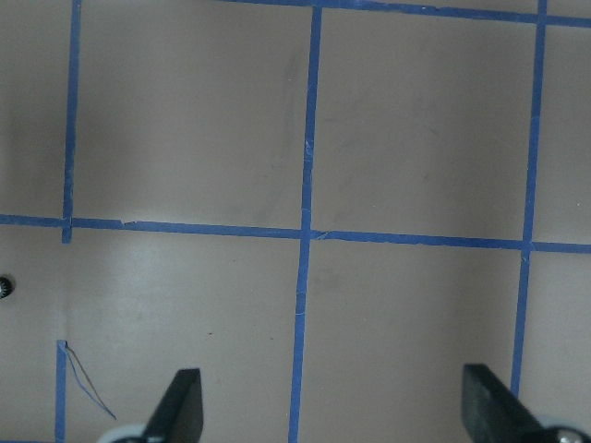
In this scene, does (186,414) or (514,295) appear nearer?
(186,414)

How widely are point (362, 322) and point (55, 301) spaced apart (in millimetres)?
321

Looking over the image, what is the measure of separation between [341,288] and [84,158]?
29.7 cm

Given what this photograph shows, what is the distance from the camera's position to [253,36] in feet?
1.44

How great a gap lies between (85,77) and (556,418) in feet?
2.04

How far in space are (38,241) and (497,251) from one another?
48.1 centimetres

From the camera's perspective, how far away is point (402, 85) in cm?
44.8

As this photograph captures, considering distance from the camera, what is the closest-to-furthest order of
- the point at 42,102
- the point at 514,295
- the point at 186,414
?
the point at 186,414
the point at 42,102
the point at 514,295

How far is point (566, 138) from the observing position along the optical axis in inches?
18.01

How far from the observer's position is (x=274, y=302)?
0.45 m

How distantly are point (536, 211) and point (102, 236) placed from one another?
458 millimetres

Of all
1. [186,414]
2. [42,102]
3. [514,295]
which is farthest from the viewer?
[514,295]

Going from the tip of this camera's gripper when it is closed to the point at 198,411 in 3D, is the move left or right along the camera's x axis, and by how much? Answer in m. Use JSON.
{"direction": "left", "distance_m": 0.044}

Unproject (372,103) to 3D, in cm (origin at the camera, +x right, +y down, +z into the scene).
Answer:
(7.8, -12.3, 44.8)

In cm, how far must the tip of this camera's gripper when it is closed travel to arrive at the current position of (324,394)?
32.6

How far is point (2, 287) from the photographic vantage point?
0.44 m

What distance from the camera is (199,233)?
0.45 metres

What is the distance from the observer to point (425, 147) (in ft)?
1.48

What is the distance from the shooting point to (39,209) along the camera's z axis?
44.0cm

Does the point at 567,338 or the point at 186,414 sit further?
the point at 567,338

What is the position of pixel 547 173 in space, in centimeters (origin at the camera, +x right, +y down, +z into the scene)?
(26.7, -5.1, 45.8)

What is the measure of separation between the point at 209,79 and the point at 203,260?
18.7 cm

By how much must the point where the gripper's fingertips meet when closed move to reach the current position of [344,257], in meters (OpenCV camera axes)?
(0.038, -0.020, 0.294)

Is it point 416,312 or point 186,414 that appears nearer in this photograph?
point 186,414

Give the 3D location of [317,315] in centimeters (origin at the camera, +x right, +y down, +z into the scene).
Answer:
(2.1, 9.9, 45.6)

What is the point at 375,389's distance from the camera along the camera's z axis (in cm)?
46.2

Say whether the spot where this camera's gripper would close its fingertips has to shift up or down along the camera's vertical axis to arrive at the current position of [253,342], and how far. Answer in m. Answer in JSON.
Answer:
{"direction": "down", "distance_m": 0.071}
